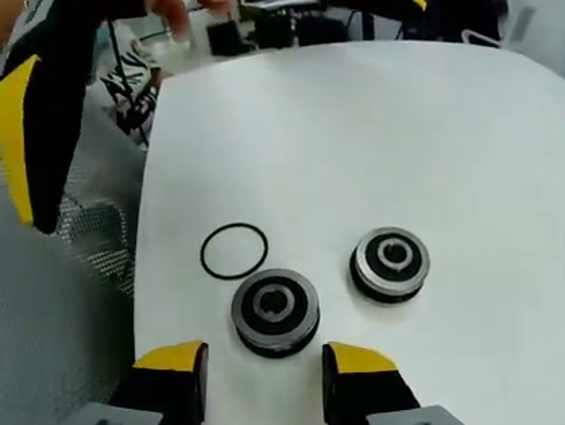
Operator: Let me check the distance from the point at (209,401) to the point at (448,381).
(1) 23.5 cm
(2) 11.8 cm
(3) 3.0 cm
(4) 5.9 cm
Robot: 2
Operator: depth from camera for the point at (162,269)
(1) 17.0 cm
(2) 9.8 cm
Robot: 1
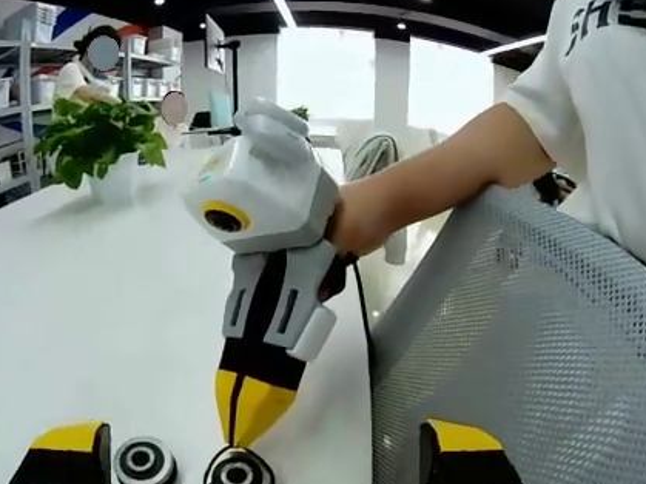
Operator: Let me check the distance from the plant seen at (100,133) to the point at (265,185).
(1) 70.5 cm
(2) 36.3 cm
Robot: 1
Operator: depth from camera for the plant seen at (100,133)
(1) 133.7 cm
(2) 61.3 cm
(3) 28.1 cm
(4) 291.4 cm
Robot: 2
